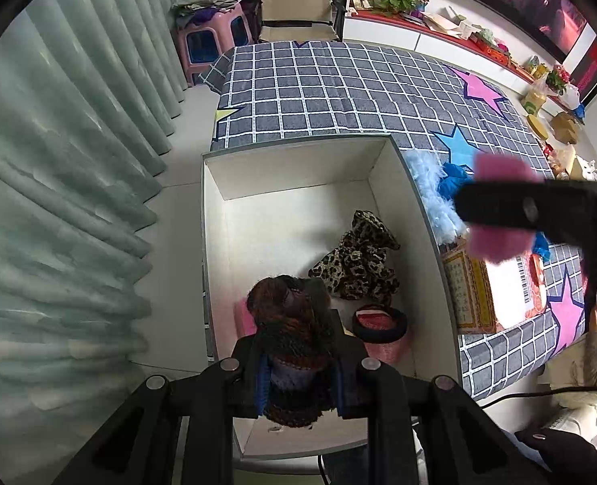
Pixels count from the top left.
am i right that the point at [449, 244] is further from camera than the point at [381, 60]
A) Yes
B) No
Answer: B) No
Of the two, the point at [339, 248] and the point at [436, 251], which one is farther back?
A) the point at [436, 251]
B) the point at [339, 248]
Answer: B) the point at [339, 248]
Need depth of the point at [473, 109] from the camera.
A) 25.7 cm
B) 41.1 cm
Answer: B) 41.1 cm
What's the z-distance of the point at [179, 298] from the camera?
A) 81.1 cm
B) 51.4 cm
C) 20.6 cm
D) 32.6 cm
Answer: A) 81.1 cm
